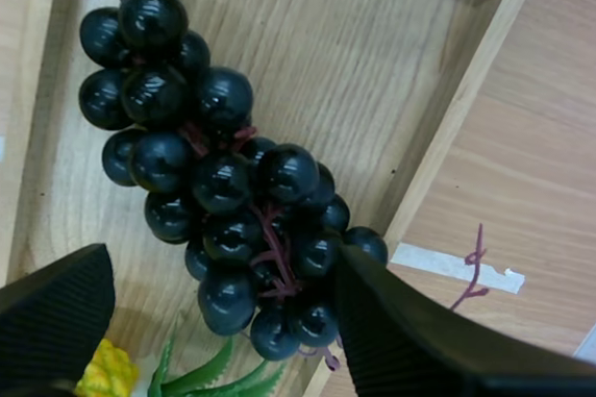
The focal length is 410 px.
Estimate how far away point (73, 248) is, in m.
0.18
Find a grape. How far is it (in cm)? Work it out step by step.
Pixel: (217, 179)
Edges: (221, 154), (221, 215)
Span in the image = 215 − 154 = 61 px
Real span ≈ 1.9 cm
Depth = focal length × real span ÷ span in the image = 410 × 1.9 ÷ 61 = 12.8 cm
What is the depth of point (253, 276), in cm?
14.3
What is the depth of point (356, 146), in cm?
17.2
